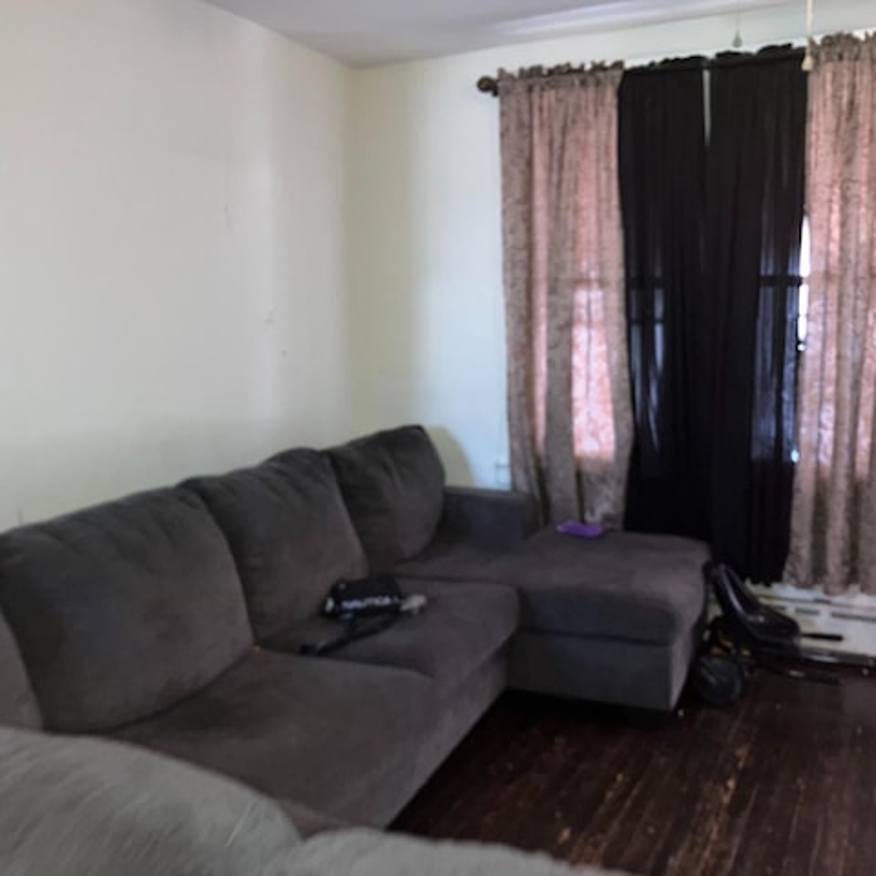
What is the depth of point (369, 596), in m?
2.926
